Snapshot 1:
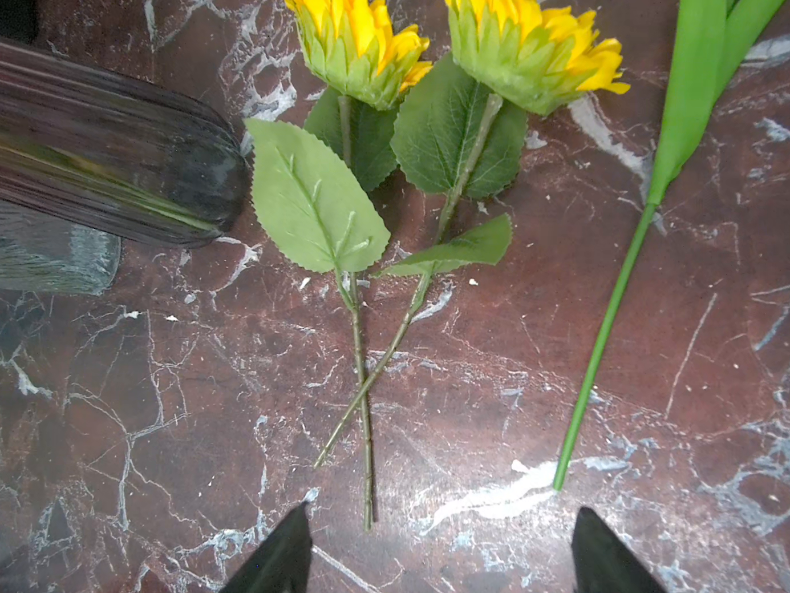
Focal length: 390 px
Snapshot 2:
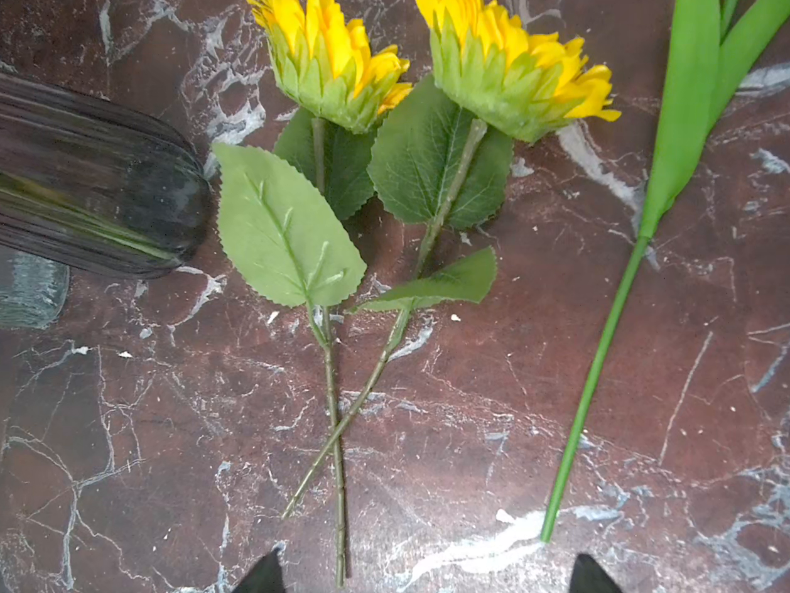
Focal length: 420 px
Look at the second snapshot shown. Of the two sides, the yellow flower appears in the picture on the right.
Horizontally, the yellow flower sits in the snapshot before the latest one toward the right.
